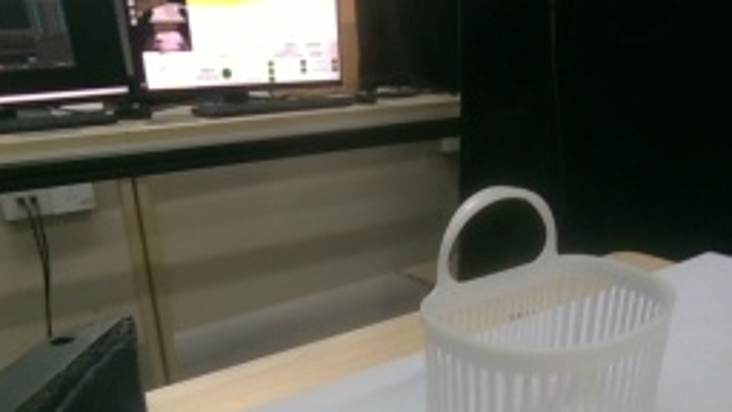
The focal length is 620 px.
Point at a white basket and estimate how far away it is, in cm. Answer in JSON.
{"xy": [547, 381], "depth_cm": 26.5}
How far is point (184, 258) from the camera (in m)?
1.48
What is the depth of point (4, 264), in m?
1.24
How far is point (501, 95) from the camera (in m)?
1.44
